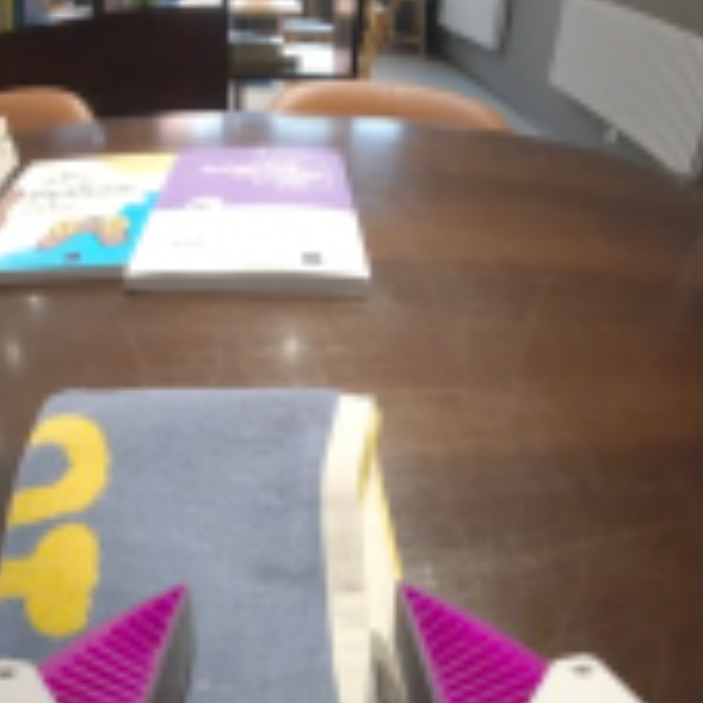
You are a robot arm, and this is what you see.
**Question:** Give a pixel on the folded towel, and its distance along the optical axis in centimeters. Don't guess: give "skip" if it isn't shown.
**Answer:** 212,527, 20.5 centimeters

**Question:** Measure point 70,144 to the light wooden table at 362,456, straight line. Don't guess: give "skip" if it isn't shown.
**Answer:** skip

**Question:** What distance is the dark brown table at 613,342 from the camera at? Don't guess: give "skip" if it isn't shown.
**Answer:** Approx. 41.6 centimeters.

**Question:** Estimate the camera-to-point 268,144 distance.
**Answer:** Approx. 63.3 centimeters.

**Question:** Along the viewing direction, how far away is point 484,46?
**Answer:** Approx. 397.8 centimeters.

